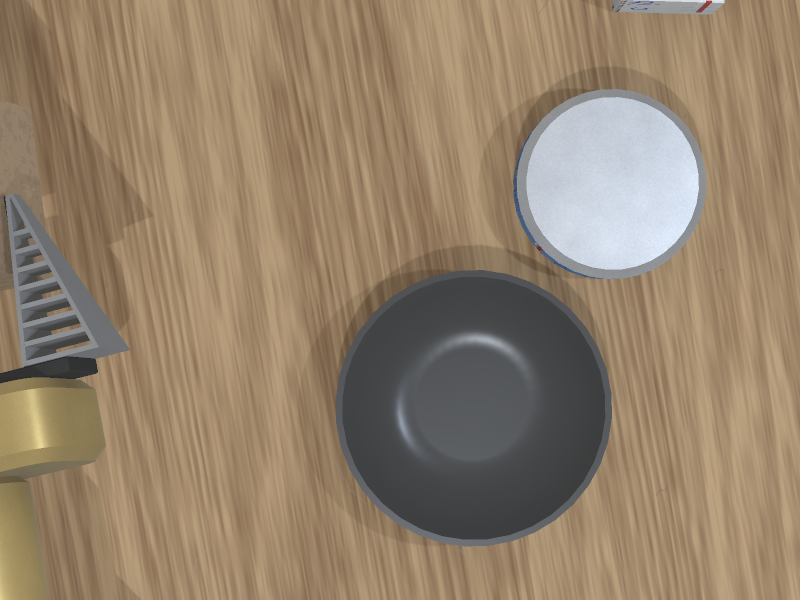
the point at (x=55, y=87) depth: 87.6 centimetres
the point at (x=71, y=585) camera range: 87.8 centimetres
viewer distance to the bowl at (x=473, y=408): 87.3 centimetres
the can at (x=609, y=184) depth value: 84.2 centimetres
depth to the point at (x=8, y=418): 70.1 centimetres
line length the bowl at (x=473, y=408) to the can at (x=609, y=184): 12.2 centimetres
